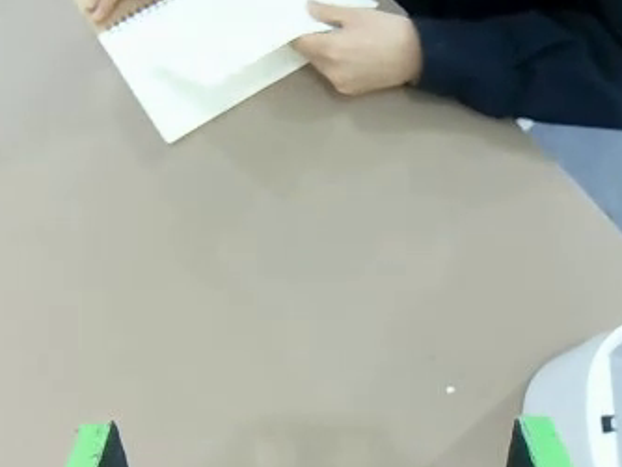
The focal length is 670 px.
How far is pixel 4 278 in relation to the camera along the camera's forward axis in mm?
540

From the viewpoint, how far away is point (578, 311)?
53.2 cm

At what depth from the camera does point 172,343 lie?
1.717 ft

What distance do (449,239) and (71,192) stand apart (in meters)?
0.33

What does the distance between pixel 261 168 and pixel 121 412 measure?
0.23 meters

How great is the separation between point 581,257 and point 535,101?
0.464 ft

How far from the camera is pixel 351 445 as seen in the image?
497 millimetres

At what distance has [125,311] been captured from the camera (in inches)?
20.93

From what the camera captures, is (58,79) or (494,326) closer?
(494,326)

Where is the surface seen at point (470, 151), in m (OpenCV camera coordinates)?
(0.138, -0.073, 0.581)

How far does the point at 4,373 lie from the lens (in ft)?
1.69

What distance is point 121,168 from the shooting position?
57.3cm

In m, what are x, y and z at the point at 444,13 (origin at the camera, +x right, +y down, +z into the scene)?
(0.133, -0.228, 0.667)

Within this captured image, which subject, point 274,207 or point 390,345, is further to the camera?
point 274,207

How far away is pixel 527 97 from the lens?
0.56 meters

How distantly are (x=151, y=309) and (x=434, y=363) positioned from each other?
0.751 feet

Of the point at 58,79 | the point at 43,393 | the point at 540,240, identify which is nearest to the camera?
the point at 43,393

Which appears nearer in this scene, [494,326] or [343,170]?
[494,326]

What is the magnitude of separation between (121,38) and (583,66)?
42.3cm

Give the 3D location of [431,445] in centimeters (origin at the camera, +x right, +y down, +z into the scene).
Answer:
(9.1, 16.3, 49.7)

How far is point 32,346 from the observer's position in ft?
1.71

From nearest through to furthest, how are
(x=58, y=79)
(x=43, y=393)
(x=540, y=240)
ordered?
(x=43, y=393) < (x=540, y=240) < (x=58, y=79)

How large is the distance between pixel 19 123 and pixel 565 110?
0.49 m
